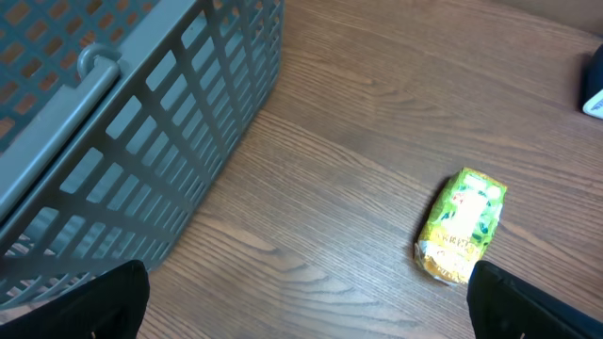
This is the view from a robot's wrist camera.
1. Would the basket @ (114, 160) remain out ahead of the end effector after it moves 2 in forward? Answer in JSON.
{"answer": true}
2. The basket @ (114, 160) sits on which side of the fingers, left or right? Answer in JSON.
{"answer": "left"}
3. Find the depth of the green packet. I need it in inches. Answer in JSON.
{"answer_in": 14}
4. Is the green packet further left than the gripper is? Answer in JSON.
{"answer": false}
